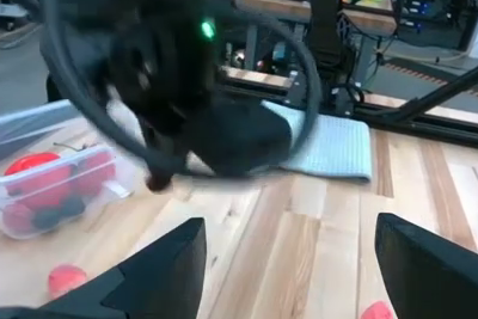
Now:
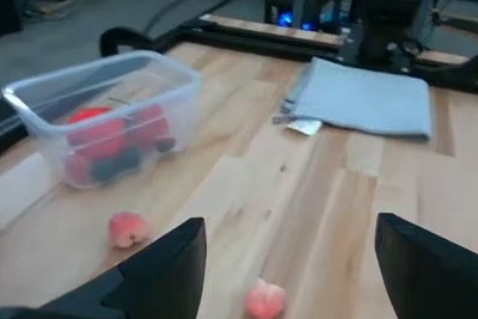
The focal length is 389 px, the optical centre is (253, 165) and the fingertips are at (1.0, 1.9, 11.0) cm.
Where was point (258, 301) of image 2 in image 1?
out of view
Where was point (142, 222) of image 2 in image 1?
[83, 275]
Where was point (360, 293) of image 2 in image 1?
out of view
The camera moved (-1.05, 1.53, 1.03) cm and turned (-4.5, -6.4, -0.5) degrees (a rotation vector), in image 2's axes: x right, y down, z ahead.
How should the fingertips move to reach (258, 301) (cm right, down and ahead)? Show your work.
Same point in image 1: out of view, so can't triangulate
Estimated depth: about 27.5 cm
Right of the camera = (x - centre x) * depth / focal length = (258 - 253) * 27.5 / 389 = 0.4 cm
Down from the camera = (y - centre y) * depth / focal length = (301 - 165) * 27.5 / 389 = 9.6 cm
Offset = (right, down, depth) - fingertips = (0.4, 9.6, 27.5) - (1.0, 1.9, 11.0) = (-0.6, 7.7, 16.5) cm
Between the fingers? no
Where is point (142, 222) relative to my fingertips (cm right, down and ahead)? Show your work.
Same point in image 1: (83, 275)
Lens distortion: small
Corrected for the turn = (83, 275) rotated by (4.5, 6.4, 0.5) degrees = (134, 238)
Parallax in y = 238 - 222 = 16 px
Pixels from centre = 238 - 165 = 73 px
Depth = (focal length * move down - pixels from centre * move ahead) / parallax = (389 * 1.53 - 73 * 1.03) / 16 = (595.17 - 75.19) / 16 = 519.98 / 16 = 32.5 cm
Right of the camera = (x - centre x) * depth / focal length = (142 - 253) * 32.5 / 389 = -9.3 cm
Down from the camera = (y - centre y) * depth / focal length = (222 - 165) * 32.5 / 389 = 4.8 cm
Offset = (right, down, depth) - fingertips = (-9.3, 4.8, 32.5) - (1.0, 1.9, 11.0) = (-10.3, 2.9, 21.5) cm
Between the fingers? no
